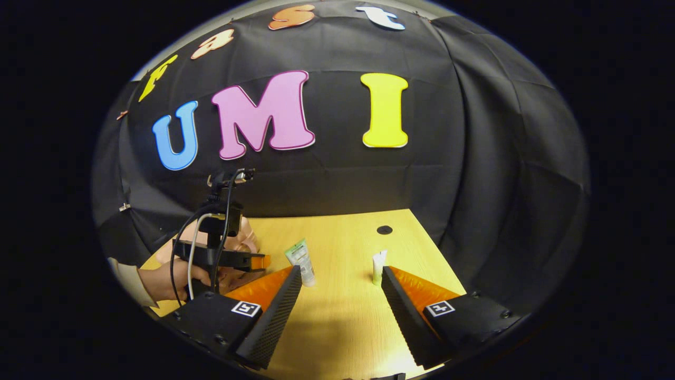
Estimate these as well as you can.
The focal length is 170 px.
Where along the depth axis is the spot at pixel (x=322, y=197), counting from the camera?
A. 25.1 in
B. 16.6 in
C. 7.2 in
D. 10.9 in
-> A. 25.1 in
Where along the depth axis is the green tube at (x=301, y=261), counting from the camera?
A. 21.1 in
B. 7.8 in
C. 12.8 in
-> C. 12.8 in
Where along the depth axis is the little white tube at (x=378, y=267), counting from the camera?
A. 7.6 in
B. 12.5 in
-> B. 12.5 in
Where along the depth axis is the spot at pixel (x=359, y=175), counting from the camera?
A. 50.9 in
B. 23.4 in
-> B. 23.4 in
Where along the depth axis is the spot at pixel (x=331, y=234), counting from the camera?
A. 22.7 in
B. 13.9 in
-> A. 22.7 in
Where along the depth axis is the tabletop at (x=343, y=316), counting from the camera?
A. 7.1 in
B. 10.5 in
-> B. 10.5 in
